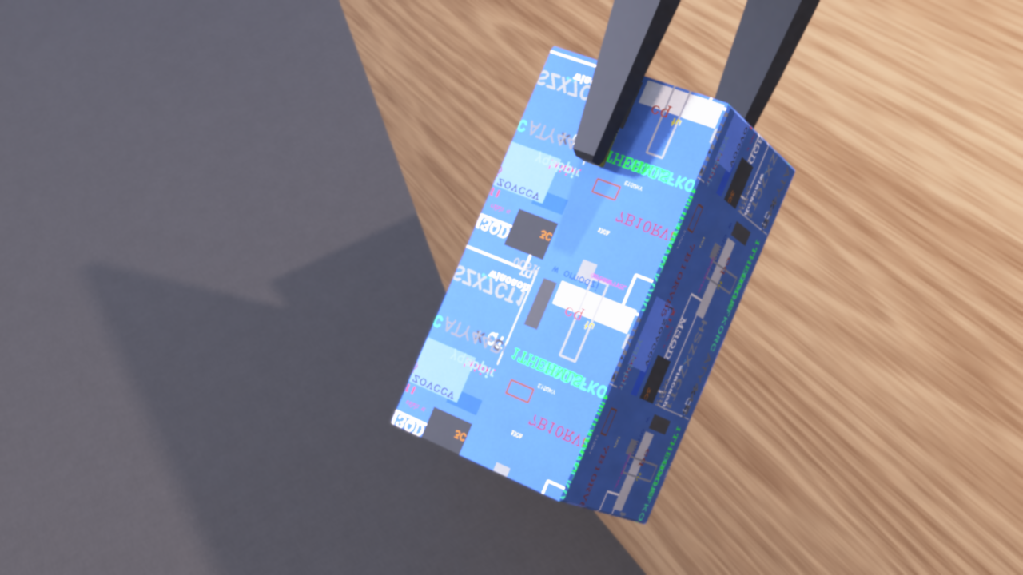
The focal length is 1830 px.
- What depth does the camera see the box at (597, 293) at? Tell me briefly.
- In this image, the depth of the box at (597, 293) is roughly 52.7 cm.
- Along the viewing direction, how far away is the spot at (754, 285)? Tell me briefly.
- From the viewpoint of this photo, the spot at (754, 285) is 125.9 cm away.
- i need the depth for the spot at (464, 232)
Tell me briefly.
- In this image, the depth of the spot at (464, 232) is roughly 214.1 cm.
